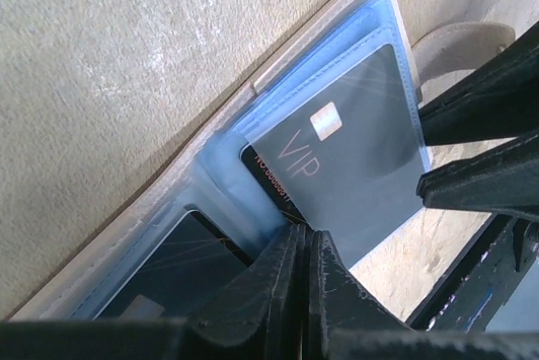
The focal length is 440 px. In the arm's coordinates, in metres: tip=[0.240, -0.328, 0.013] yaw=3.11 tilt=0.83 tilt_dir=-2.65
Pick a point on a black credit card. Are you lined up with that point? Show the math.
Black credit card: pixel (198, 261)
Spot straight below the gripper: (292, 228)
Offset right in the picture ~ -0.039 m
Offset up in the picture ~ 0.013 m, ignoring height (the point only appears below the landing spot because of the viewpoint)
Picture right, in the arm's axes = (cos(yaw), sin(yaw)) = (cos(3.11), sin(3.11)) = (-1.000, 0.032)
Picture up, in the arm's axes = (-sin(yaw), cos(yaw)) = (-0.032, -1.000)
Move = offset right * picture right + offset up * picture up = -0.039 * (-1.000, 0.032) + 0.013 * (-0.032, -1.000) = (0.039, -0.014) m
Goal = tip + move = (0.240, -0.328) + (0.039, -0.014) = (0.279, -0.342) m
Length of the move = sqrt(0.039**2 + (-0.014)**2) = 0.041 m
Lined up (within 0.02 m)? 0.041 >= 0.02, so no
